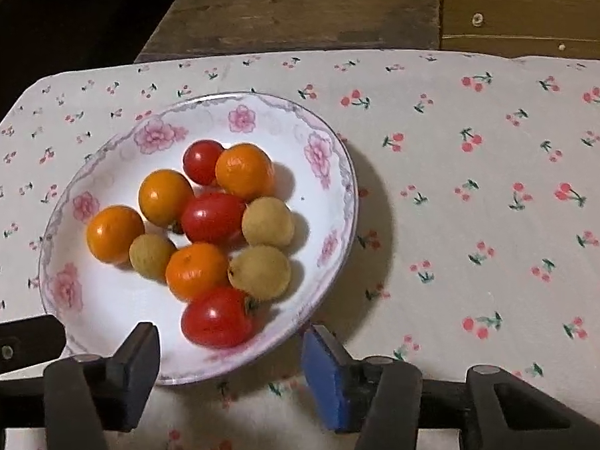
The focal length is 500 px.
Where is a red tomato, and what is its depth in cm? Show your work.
Location: (216, 318)
Edges: (218, 287), (218, 347)
Size in pixels = 347 - 287 = 60 px
Real size ≈ 2.8 cm
Distance = focal length × real size / size in pixels = 500 × 2.8 / 60 = 23.3 cm
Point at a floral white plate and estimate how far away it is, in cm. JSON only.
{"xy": [97, 300], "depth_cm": 27.8}
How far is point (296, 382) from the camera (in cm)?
22.5
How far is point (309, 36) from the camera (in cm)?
38.5
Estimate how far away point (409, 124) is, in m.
0.287
